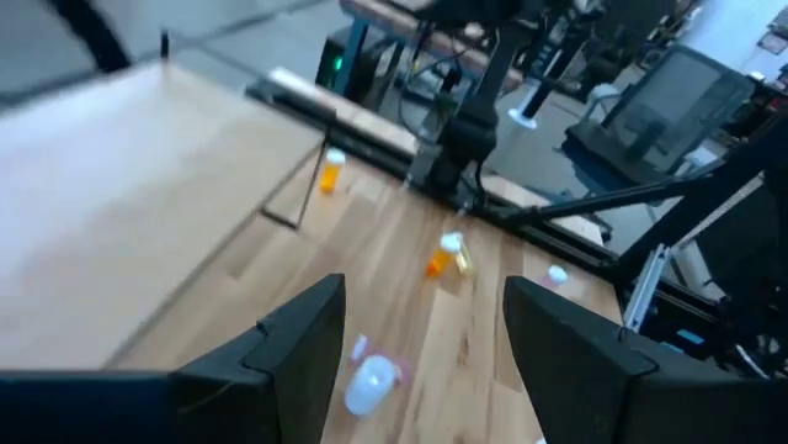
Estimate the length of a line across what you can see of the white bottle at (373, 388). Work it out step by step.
Physical span: about 3.3 cm
Edges: (355, 374), (384, 397)
Span in pixels = sqrt((384 - 355)^2 + (397 - 374)^2) = 37 px
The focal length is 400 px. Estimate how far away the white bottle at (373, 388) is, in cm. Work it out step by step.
Depth = focal length * physical span / span in pixels = 400 * 3.3 / 37 = 35.7 cm
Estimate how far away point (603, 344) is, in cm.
6.7
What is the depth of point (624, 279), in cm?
69.2
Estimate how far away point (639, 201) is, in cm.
61.0
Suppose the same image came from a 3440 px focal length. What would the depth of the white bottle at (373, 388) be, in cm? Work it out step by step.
Depth = focal length * physical span / span in pixels = 3440 * 3.3 / 37 = 306.8 cm
